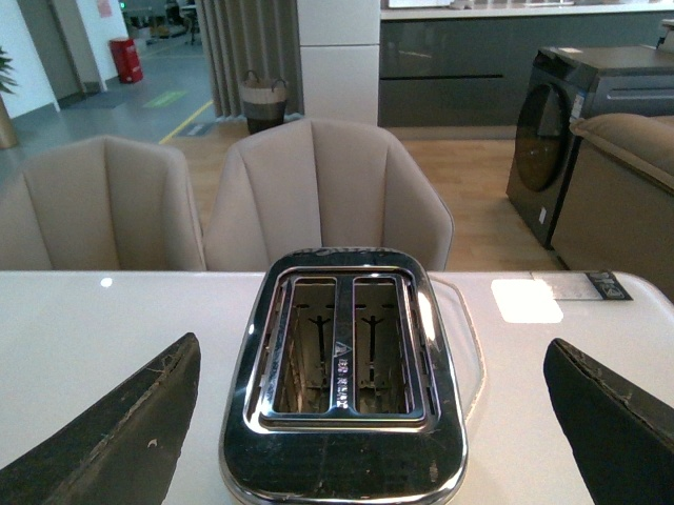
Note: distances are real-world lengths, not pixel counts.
The segment joining the point at (468,308) and the point at (285,139) has a length of 19.4 inches.
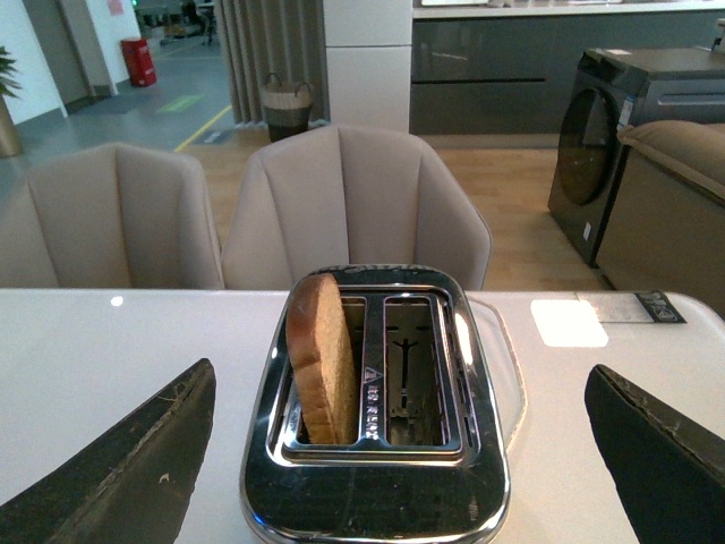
The segment joining the point at (173,402) and the point at (527,443) has a length of 18.4 inches.
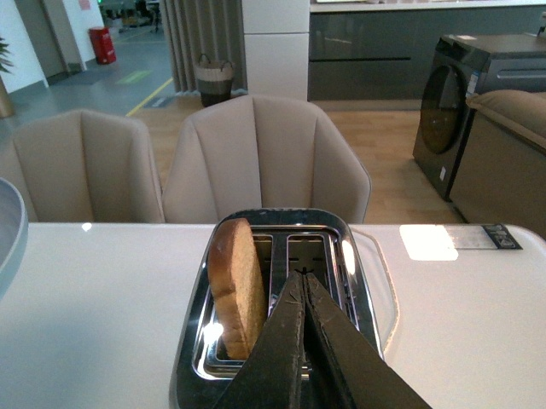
The segment joining the point at (270,182) and the point at (358,340) has a length of 32.4 inches.
